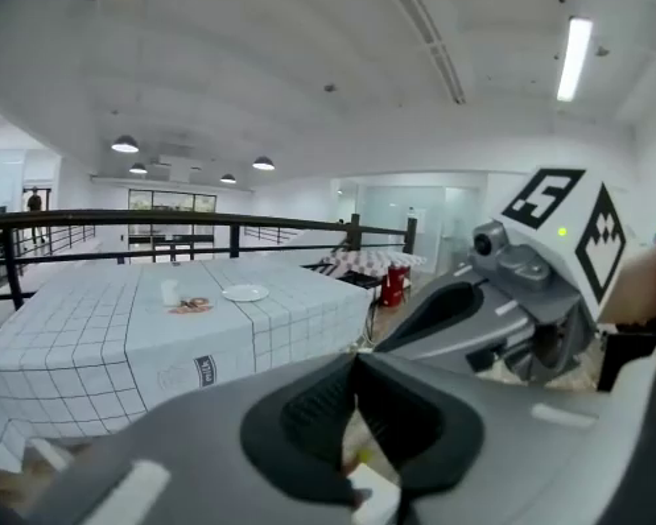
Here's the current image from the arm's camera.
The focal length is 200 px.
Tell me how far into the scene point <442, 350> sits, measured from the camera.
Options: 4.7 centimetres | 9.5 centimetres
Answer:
9.5 centimetres
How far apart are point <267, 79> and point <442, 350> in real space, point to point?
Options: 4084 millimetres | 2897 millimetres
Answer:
4084 millimetres
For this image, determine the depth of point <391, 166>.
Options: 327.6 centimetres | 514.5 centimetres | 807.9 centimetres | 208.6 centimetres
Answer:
327.6 centimetres
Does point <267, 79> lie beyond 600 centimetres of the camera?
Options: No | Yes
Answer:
No
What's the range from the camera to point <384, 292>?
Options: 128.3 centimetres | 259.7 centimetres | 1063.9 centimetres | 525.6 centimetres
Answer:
259.7 centimetres
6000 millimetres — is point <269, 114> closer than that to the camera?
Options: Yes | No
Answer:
Yes
